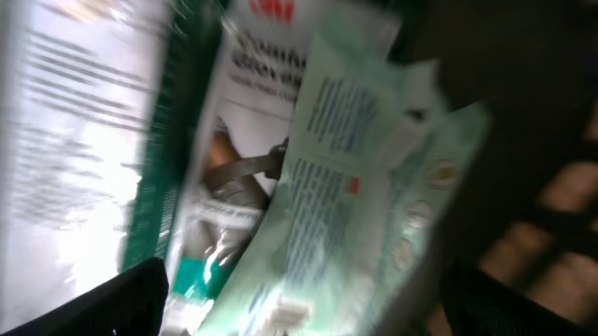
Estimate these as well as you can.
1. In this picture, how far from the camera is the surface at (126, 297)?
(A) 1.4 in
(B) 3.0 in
B
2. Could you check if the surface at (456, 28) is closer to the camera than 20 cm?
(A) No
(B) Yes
B
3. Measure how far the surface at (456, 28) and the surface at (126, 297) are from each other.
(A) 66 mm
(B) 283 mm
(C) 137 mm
C
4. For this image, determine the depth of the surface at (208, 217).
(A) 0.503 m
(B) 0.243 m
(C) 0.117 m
C
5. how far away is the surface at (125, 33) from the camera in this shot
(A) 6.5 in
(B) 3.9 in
B
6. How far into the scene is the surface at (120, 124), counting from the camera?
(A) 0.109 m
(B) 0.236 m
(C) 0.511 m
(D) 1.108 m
A
